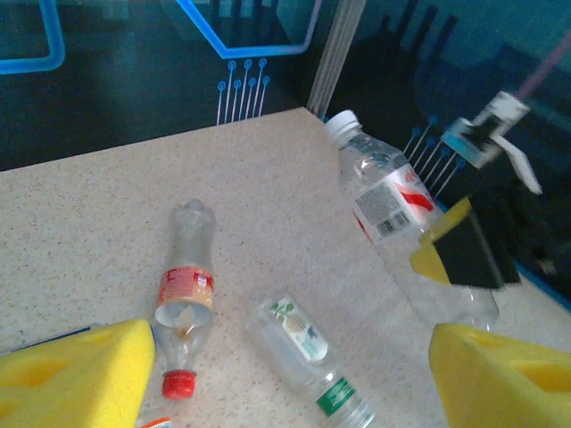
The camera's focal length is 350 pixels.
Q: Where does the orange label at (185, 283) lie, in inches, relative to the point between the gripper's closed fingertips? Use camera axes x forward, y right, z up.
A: 11.2, -4.3, -1.6
